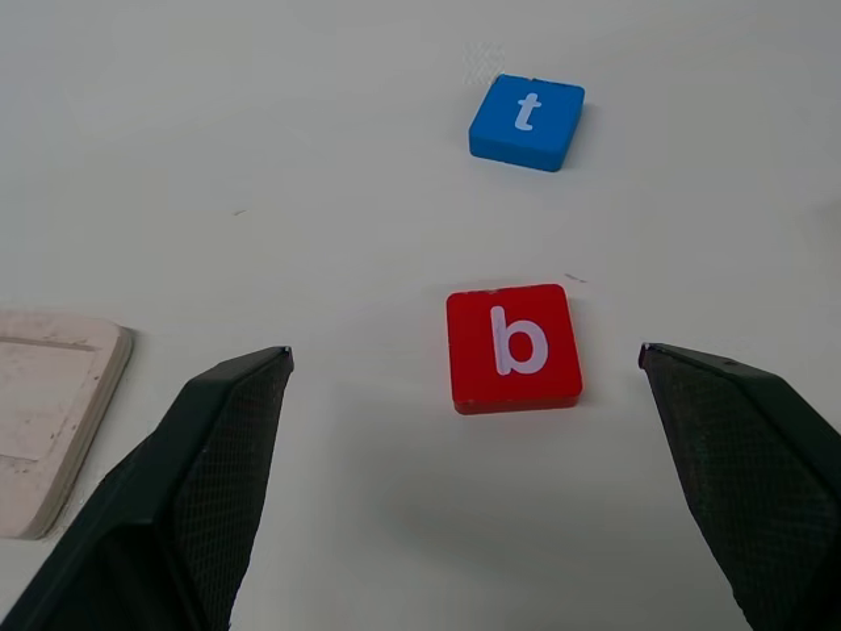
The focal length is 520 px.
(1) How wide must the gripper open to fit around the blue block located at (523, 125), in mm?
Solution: 32
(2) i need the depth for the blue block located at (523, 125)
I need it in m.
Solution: 0.169
